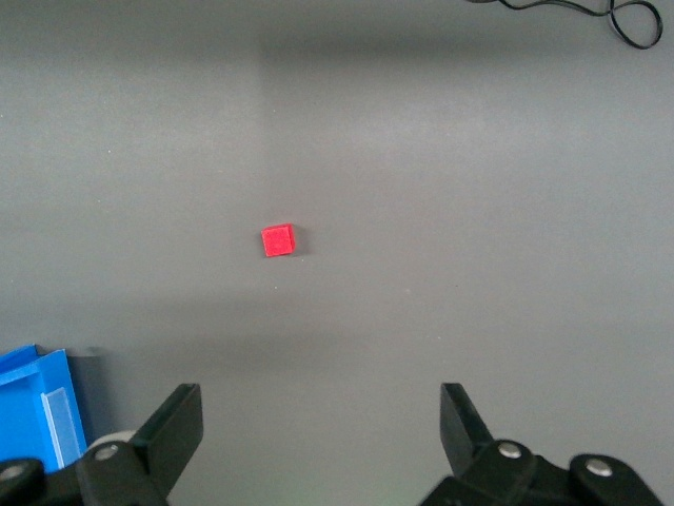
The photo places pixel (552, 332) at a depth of 59.4cm.
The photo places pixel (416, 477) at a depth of 63.4cm.
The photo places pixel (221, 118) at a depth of 54.8cm.
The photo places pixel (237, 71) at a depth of 53.6cm.
